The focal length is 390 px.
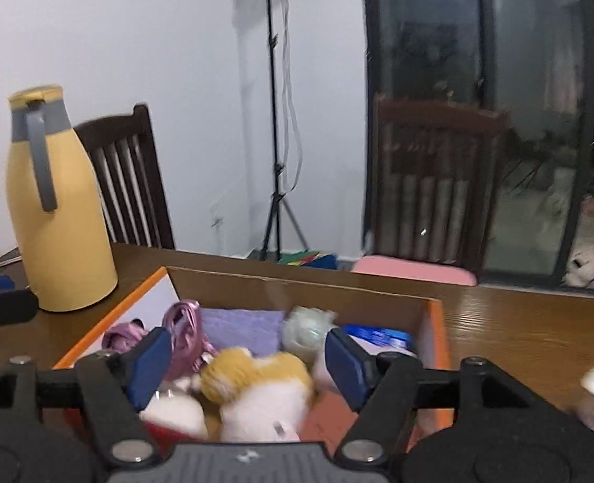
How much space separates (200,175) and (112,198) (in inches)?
23.42

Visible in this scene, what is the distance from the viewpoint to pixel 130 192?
104.3 cm

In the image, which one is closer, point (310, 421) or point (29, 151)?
point (310, 421)

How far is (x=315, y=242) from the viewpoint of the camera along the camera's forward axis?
2067mm

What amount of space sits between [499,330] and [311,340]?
26.8cm

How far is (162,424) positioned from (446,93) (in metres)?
1.888

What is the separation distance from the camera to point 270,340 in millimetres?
408

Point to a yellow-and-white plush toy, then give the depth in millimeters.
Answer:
[259, 382], 312 millimeters

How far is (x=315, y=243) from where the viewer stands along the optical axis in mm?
2071

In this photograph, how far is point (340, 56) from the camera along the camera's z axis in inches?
65.19

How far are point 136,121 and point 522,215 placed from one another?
1.893 metres

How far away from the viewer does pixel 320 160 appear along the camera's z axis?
73.98 inches

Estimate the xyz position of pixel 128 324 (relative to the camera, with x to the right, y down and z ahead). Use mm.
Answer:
(-166, 83, 358)

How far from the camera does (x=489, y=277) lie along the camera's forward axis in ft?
6.521

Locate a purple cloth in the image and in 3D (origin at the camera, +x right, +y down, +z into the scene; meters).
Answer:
(241, 327), at (-0.060, 0.094, 0.419)

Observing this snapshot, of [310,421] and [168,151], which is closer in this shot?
[310,421]

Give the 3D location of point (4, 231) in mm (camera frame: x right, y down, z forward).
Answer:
(-619, -22, 666)

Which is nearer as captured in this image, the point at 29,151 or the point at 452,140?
the point at 29,151

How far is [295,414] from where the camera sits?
11.28 inches
